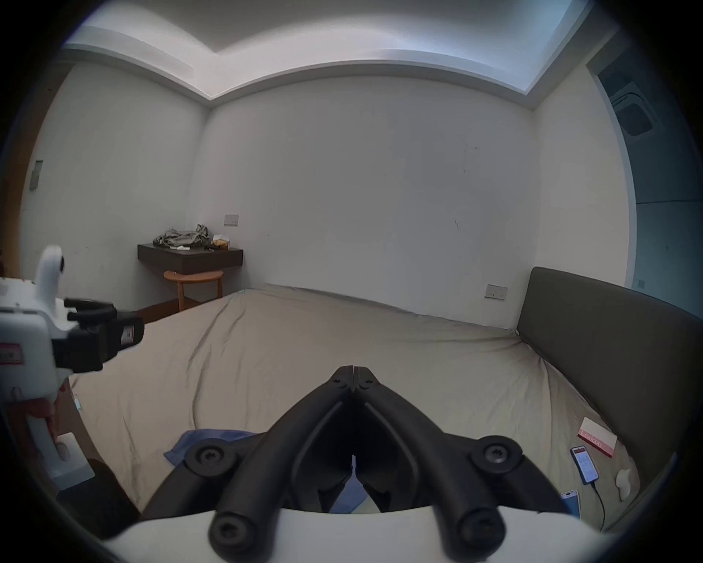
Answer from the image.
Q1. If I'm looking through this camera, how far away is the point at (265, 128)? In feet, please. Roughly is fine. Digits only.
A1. 5

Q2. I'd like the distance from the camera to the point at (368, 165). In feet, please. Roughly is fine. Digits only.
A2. 4

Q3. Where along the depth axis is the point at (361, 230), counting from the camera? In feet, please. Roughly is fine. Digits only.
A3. 5

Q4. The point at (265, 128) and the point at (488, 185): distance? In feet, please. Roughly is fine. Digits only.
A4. 6

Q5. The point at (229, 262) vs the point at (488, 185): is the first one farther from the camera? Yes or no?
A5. yes

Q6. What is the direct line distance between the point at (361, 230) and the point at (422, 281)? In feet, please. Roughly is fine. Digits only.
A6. 2

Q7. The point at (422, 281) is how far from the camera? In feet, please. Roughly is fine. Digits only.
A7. 4

